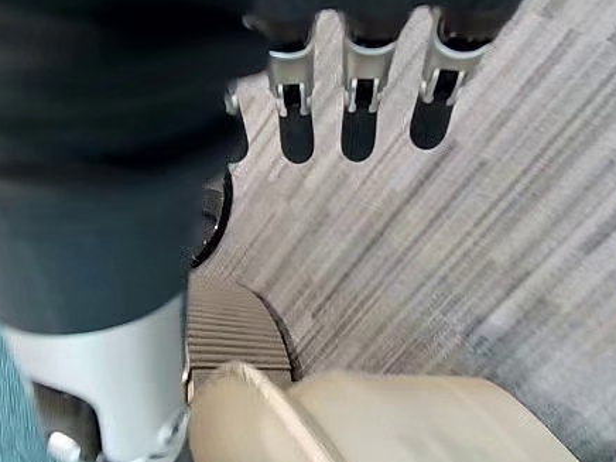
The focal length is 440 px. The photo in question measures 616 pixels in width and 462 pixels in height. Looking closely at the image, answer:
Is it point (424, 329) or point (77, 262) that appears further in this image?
point (424, 329)

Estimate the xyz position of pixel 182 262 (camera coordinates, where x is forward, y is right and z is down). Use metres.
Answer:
(0.071, -0.020, 0.005)

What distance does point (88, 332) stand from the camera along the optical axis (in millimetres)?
64

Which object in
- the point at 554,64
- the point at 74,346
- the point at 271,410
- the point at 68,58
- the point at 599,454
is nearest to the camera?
the point at 68,58

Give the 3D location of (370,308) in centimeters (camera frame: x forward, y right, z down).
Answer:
(72.6, 10.1, 12.7)

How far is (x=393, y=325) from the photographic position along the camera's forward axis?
27.47 inches

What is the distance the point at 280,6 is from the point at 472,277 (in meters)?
0.632

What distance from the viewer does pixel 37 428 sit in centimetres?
16.9

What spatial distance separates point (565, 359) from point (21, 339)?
24.75 inches

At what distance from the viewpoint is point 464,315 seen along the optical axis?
642 millimetres

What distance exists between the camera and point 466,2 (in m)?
0.078

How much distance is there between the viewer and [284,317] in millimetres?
822

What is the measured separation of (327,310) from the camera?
2.536ft

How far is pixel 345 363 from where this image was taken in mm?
728

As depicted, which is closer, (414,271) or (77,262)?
(77,262)

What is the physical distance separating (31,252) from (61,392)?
0.029m

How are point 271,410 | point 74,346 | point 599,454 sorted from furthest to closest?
point 599,454
point 271,410
point 74,346

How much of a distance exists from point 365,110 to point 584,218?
1.715ft

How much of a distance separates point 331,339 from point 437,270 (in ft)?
0.693

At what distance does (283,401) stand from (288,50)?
0.619 feet

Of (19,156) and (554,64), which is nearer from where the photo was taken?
(19,156)

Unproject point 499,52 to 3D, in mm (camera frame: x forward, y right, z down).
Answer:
(700, 283, -264)

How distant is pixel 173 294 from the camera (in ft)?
0.231
